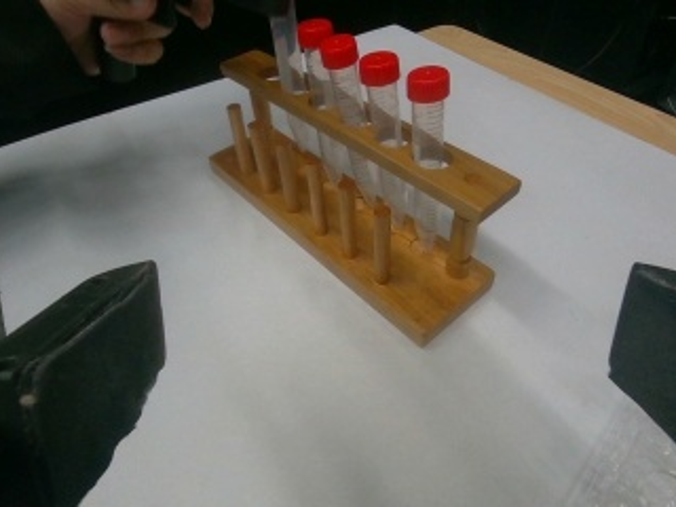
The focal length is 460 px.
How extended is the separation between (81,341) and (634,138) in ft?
1.51

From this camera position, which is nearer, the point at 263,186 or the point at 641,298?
the point at 641,298

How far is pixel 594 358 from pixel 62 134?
49.5 centimetres

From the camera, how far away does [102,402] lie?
71 mm

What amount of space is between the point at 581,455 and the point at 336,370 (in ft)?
0.42

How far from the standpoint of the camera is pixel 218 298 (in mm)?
299

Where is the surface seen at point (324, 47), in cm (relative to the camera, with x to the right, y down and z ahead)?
(-0.8, -11.3, 25.0)

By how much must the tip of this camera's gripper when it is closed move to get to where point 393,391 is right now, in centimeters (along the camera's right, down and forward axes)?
(2.1, 6.9, 13.7)

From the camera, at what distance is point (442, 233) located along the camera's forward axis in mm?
330

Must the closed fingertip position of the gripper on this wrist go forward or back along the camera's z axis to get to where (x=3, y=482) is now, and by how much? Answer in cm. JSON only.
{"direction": "back", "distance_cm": 5.4}

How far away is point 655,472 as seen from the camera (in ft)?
0.70

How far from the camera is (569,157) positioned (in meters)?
0.39

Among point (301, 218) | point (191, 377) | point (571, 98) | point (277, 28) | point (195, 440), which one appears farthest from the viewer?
point (571, 98)

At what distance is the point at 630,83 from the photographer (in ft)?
4.62

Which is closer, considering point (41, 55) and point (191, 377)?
point (191, 377)

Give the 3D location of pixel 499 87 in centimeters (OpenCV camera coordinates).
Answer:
(16.8, -17.2, 47.4)

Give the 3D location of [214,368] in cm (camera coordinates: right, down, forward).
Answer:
(-7.1, 6.6, 26.3)

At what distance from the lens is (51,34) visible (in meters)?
0.29

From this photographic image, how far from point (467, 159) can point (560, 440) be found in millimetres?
151

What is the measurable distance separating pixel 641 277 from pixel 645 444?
200 mm

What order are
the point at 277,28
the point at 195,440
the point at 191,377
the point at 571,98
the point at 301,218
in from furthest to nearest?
the point at 571,98 > the point at 301,218 > the point at 277,28 > the point at 191,377 > the point at 195,440

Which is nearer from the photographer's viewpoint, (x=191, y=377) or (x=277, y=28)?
(x=191, y=377)

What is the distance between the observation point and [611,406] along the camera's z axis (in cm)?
23.7

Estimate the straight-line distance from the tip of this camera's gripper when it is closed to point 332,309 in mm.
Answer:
180

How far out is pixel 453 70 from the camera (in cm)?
50.4

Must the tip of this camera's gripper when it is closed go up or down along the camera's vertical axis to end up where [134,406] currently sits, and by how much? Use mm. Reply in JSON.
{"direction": "down", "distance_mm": 21}

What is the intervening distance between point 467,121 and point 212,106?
259 millimetres
